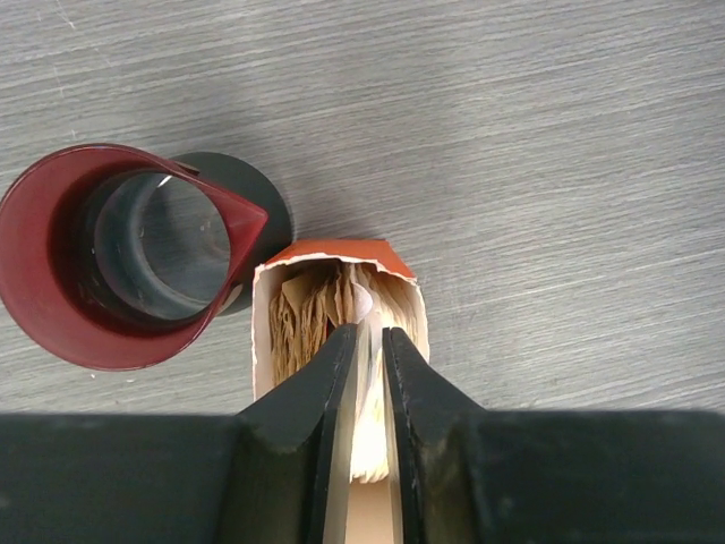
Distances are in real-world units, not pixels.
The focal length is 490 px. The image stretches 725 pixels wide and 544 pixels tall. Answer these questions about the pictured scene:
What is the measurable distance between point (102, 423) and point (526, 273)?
28.7 centimetres

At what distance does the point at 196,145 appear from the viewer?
277mm

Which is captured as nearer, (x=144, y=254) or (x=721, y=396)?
(x=144, y=254)

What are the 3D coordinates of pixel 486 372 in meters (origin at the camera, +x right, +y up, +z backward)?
(0.078, -0.063, -0.303)

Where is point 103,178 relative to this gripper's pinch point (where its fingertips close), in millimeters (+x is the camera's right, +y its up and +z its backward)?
(-98, 55, -35)

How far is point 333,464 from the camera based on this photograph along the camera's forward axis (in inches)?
3.14

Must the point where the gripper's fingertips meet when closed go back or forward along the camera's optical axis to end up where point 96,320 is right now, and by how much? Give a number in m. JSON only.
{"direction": "forward", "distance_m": 0.032}

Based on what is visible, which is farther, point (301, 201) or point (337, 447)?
point (301, 201)

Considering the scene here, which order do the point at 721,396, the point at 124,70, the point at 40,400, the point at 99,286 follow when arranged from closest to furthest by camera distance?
the point at 99,286 < the point at 124,70 < the point at 40,400 < the point at 721,396

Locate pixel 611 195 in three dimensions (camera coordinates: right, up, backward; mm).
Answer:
(151, 46, -291)

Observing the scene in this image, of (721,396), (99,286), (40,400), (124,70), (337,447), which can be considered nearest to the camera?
(337,447)

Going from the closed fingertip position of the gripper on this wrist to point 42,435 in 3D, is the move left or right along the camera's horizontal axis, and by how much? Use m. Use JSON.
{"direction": "left", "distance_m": 0.023}

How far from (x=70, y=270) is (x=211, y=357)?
4.77 inches

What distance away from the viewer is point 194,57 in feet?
0.888

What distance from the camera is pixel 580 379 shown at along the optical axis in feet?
1.005

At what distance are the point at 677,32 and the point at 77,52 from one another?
0.340 metres

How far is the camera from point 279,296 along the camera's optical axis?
17.3cm

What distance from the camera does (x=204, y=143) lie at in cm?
27.7

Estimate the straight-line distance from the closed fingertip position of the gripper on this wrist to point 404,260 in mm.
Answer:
146

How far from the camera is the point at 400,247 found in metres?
0.289

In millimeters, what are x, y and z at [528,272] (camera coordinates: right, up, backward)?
(101, 0, -295)

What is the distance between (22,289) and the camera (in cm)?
15.9

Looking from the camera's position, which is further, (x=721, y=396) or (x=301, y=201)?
(x=721, y=396)

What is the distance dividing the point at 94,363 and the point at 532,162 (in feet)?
0.804

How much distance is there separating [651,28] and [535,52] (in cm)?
7.1

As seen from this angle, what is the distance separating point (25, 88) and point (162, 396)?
0.610 ft

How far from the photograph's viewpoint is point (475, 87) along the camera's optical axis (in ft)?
0.918
